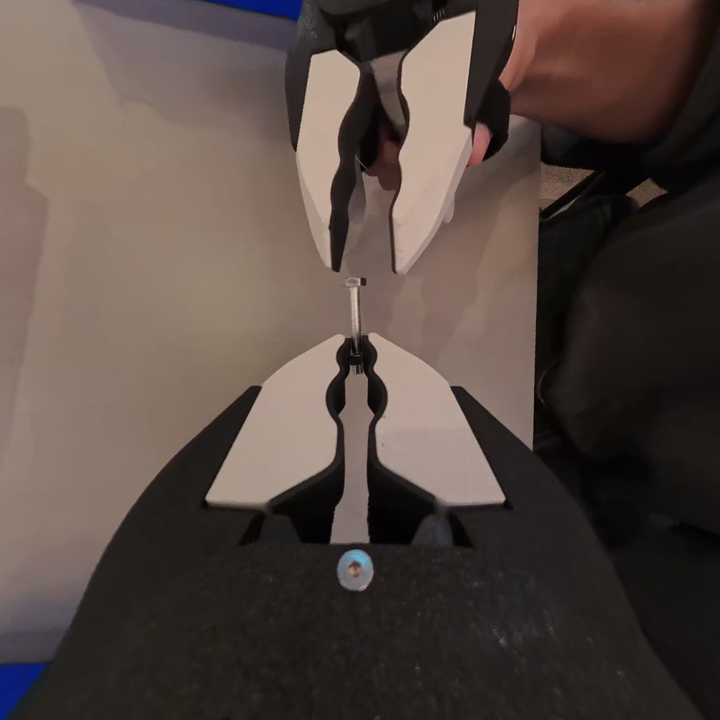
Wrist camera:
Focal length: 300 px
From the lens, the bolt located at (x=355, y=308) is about 0.134 m away.
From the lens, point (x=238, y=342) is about 0.250 m away.
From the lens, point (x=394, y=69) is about 0.145 m away.
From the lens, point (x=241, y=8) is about 0.270 m away.
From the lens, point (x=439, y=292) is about 0.271 m away.
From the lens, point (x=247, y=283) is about 0.254 m away.
